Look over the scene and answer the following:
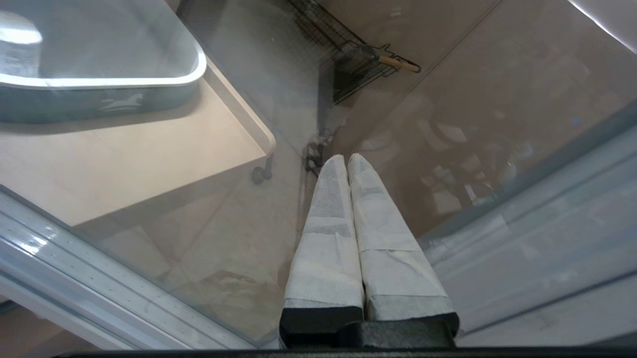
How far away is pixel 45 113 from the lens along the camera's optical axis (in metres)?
0.37

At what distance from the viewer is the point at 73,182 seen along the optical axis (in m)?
0.36

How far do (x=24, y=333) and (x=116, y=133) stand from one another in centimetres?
50.6

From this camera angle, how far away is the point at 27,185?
33.5cm

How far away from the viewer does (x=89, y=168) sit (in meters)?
0.39

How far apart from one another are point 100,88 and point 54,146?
0.286 ft

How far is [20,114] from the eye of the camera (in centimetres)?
35.5

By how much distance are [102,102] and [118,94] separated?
2.2 cm

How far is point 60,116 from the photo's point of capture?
39.0cm

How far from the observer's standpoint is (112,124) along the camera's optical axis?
1.450 ft

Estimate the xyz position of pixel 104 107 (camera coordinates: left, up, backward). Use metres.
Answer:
(0.286, 0.099, -0.427)

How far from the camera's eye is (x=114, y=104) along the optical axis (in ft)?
1.43

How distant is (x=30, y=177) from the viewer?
1.120ft

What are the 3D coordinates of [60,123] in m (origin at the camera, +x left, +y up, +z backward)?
(0.320, 0.072, -0.397)

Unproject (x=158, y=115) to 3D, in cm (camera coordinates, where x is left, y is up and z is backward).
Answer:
(24.9, 10.4, -49.9)
